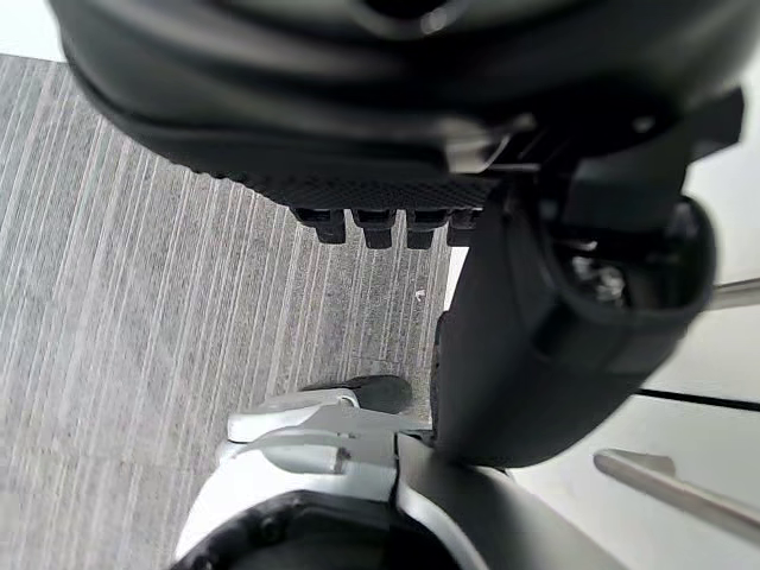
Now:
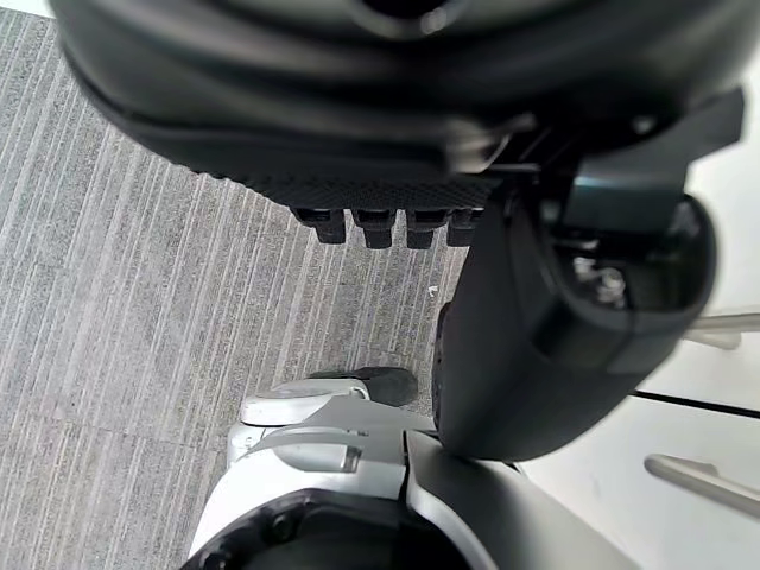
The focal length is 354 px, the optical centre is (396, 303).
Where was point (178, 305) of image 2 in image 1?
[166, 329]
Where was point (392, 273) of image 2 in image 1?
[378, 281]
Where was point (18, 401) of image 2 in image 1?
[15, 436]
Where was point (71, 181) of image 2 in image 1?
[56, 213]
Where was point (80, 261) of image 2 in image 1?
[68, 292]
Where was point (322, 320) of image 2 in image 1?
[310, 332]
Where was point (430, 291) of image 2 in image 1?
[417, 296]
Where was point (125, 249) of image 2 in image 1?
[111, 277]
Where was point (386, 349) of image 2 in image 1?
[377, 358]
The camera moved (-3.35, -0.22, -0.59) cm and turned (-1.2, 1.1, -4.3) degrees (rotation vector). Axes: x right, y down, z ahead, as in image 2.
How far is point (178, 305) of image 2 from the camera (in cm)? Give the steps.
Same point in image 1: (166, 329)
Lens distortion: small
Without the rotation = (166, 329) rotated by (1.2, -1.1, 4.3) degrees = (155, 304)
Shift in x = 155 − 178 = -23 px
Pixels from centre = 155 − 396 = -241 px
Depth = (focal length × move right − pixels from centre × move ahead) ÷ shift = (354 × (-3.35) − (-241) × (-0.59)) ÷ (-23) = (-1185.9 − 142.19) ÷ (-23) = -1328.09 ÷ (-23) = 57.7 cm
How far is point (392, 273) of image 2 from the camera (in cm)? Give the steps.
Same point in image 1: (378, 281)
Lens distortion: small
Without the rotation = (378, 281) rotated by (1.2, -1.1, 4.3) degrees = (373, 272)
Shift in x = 373 − 392 = -19 px
Pixels from centre = 373 − 396 = -23 px
Depth = (focal length × move right − pixels from centre × move ahead) ÷ shift = (354 × (-3.35) − (-23) × (-0.59)) ÷ (-19) = (-1185.9 − 13.57) ÷ (-19) = -1199.47 ÷ (-19) = 63.1 cm
